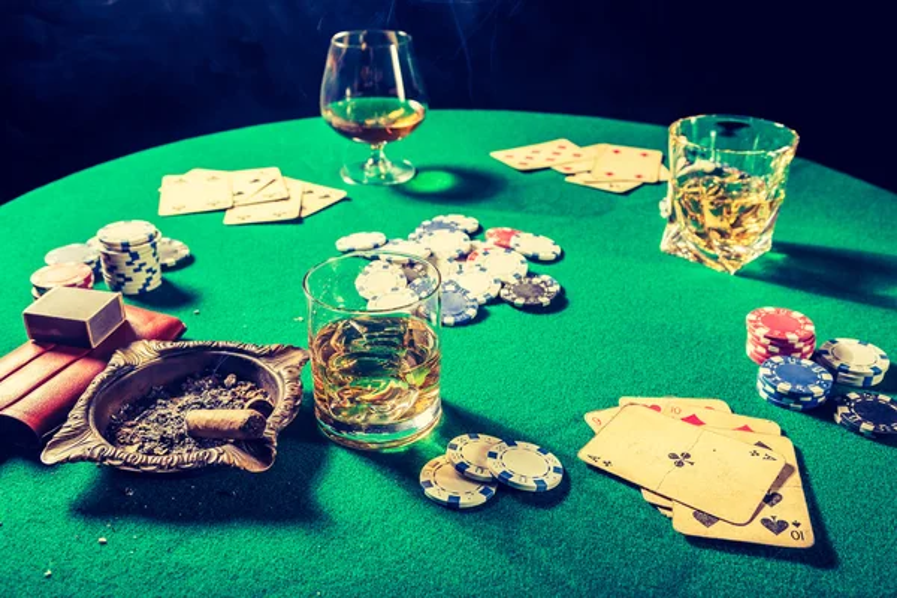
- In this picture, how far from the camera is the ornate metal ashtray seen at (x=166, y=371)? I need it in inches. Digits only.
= 26.3
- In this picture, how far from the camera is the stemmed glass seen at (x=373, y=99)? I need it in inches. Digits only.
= 37.4
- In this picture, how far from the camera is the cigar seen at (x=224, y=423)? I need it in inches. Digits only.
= 24.2
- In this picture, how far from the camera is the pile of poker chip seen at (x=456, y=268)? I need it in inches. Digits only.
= 31.8
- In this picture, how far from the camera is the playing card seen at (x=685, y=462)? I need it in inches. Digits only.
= 24.8
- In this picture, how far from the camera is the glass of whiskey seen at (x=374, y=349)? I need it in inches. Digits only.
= 25.8
